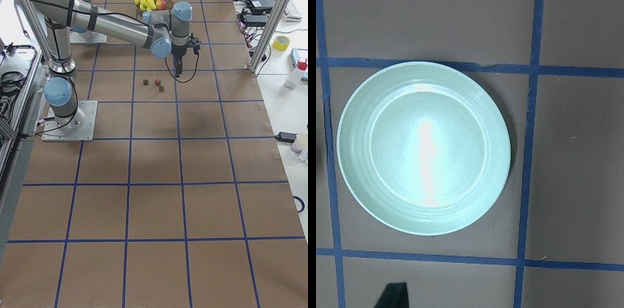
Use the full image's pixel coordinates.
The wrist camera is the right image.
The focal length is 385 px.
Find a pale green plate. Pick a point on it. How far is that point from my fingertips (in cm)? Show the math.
Where the fingertips would meet: at (523, 289), depth: about 15.9 cm
Pale green plate: at (424, 148), depth: about 45.1 cm
Forward = object depth - fingertip depth = 45.1 - 15.9 = 29.2 cm
Right of the fingertips: about -9.6 cm
Down from the fingertips: about -9.4 cm
Distance = sqrt(forward^2 + right^2 + down^2) = sqrt(29.2^2 + (-9.6)^2 + (-9.4)^2) = 32.1 cm
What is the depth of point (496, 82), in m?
0.433
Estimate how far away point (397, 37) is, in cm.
42.4
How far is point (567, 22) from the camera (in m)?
0.413
